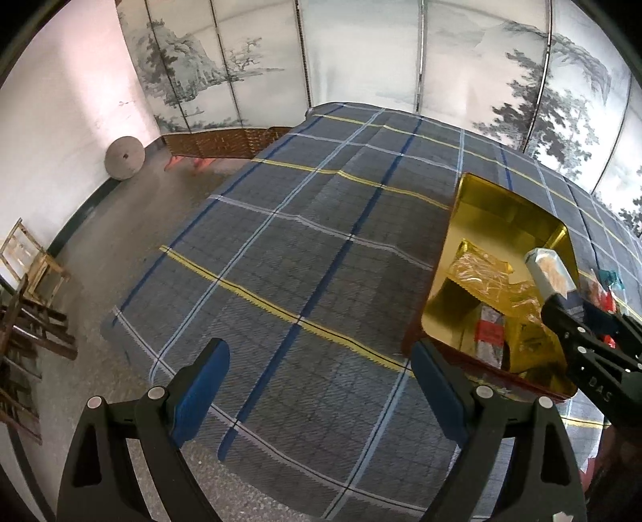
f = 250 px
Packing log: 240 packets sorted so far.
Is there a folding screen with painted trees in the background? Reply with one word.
Yes
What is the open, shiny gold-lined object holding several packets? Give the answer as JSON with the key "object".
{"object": "box"}
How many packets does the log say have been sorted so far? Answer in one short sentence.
The log says 240 packets have been sorted so far.
How far off is the plaid-covered table at (321, 240) from pixel (328, 361), in centimetres? Format: JSON
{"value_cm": 13.1}
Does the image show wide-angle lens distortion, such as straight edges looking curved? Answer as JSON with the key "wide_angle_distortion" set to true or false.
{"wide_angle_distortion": true}
What distance separates pixel (467, 331) from the camera, in centimetres? Format: JSON
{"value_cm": 18.5}
